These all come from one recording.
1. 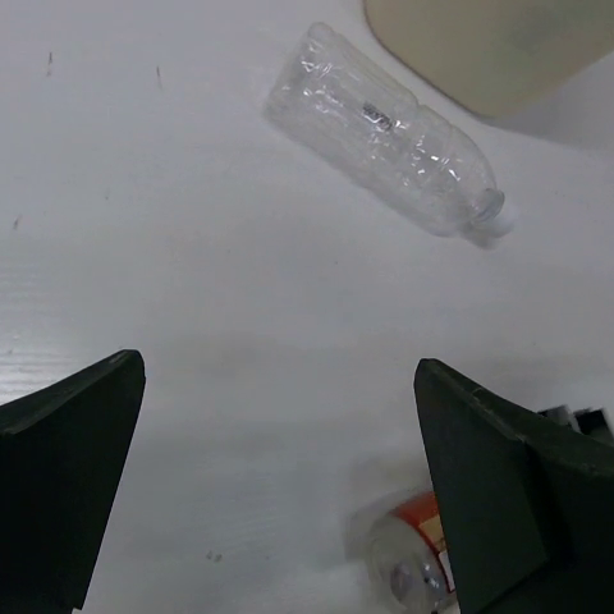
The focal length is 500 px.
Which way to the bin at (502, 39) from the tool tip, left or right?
right
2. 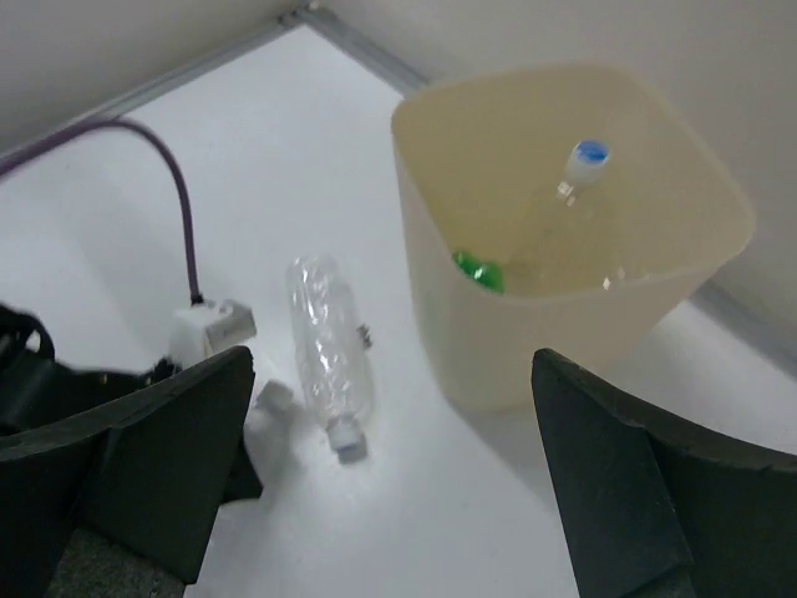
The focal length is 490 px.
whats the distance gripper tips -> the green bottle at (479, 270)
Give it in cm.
36.4 centimeters
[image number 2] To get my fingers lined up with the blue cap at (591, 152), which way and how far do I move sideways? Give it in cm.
right 15.3 centimeters
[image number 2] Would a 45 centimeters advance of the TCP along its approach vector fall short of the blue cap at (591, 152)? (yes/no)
no
